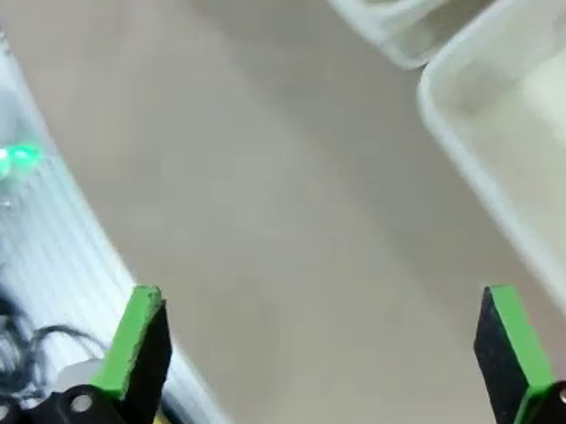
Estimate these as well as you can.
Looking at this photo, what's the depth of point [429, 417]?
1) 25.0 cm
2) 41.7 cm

2) 41.7 cm

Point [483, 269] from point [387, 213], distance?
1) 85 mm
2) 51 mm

1) 85 mm

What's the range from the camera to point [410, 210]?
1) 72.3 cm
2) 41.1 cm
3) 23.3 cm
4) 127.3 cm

2) 41.1 cm

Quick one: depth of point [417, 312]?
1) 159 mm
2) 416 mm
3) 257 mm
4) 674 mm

2) 416 mm

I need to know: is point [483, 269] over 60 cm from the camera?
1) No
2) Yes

1) No

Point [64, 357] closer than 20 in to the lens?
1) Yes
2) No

2) No

